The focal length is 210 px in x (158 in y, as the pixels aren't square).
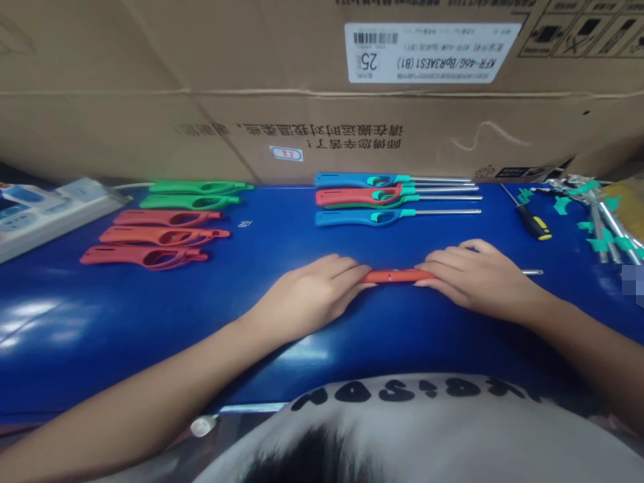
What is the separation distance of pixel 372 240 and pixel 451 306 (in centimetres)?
16.0

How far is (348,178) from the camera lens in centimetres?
34.4

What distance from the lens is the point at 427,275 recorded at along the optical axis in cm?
23.0

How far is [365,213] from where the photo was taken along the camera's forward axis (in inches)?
13.02

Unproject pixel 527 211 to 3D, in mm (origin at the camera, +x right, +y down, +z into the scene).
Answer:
(322, -64, 278)

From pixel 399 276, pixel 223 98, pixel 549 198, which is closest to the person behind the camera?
pixel 399 276

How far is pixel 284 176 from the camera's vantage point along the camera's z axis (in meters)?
0.386

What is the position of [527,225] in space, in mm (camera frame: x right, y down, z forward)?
(318, -33, 274)

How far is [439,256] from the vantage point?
0.225m

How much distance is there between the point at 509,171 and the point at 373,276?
1.104 ft

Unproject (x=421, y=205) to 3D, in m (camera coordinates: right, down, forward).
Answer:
(0.162, -0.080, 0.327)

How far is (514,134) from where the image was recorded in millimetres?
235

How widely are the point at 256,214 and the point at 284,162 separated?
115 mm

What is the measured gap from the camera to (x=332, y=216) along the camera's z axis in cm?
33.4

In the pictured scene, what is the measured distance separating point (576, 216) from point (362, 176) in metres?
0.376

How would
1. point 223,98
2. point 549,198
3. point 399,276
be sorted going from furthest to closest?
1. point 549,198
2. point 223,98
3. point 399,276

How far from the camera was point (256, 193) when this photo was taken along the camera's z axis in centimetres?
40.8

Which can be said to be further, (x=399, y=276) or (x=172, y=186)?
(x=172, y=186)

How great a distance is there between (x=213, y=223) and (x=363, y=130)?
28.1cm

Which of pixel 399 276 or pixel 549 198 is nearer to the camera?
pixel 399 276

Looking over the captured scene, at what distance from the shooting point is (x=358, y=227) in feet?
1.093

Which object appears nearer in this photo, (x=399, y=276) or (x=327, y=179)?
(x=399, y=276)

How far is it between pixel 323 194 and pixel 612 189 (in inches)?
18.67
